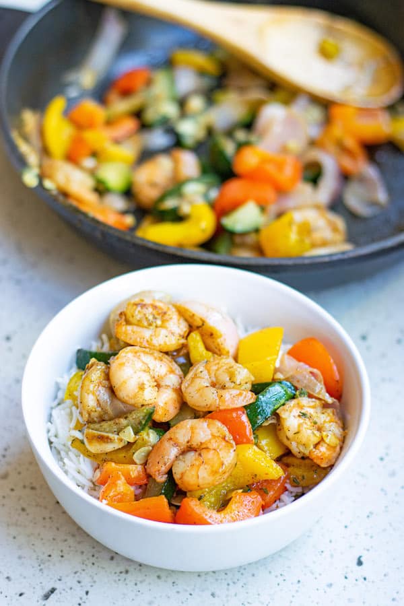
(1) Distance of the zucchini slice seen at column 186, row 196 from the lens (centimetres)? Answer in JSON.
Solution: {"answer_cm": 64.3}
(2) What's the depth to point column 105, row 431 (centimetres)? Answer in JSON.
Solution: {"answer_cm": 46.7}
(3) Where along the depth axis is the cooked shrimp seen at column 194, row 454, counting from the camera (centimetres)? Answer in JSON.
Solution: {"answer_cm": 44.9}
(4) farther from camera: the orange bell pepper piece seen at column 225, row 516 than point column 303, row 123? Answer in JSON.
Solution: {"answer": false}
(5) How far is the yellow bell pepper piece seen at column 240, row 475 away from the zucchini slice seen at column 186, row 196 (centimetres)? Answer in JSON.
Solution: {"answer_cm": 23.0}
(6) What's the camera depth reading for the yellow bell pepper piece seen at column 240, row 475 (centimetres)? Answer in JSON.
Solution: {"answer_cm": 46.3}
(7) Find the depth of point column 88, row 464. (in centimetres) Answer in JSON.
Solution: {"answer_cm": 47.5}
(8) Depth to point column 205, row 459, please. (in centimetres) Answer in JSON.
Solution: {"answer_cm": 44.6}
